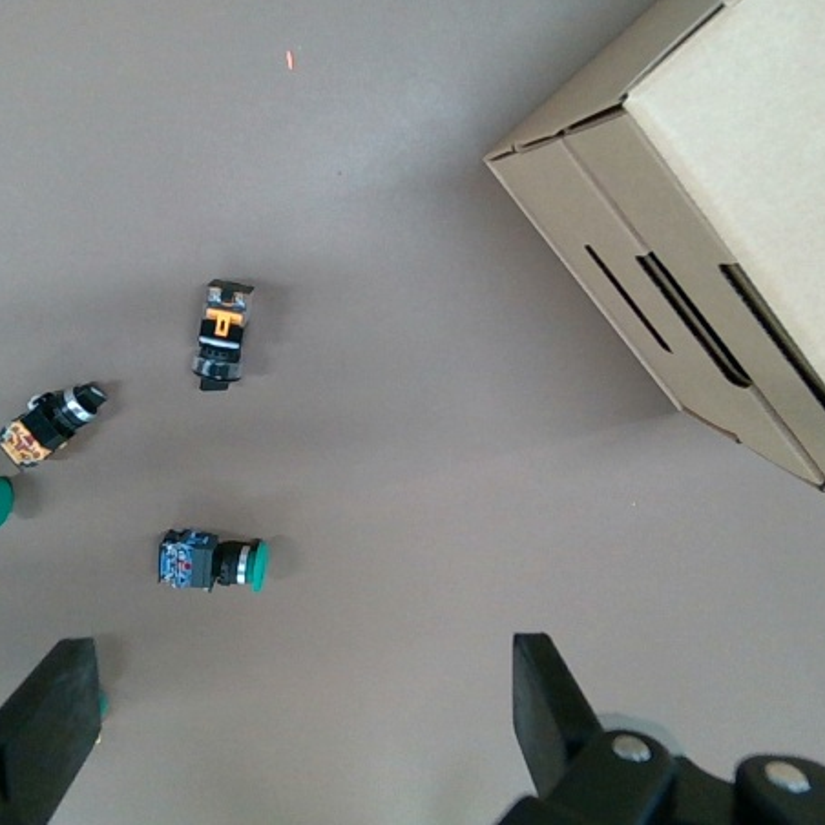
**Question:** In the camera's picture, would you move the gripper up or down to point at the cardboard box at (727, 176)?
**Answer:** up

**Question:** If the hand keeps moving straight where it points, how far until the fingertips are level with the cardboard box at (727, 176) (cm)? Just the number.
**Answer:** 9.9

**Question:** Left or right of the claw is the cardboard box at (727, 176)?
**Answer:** right

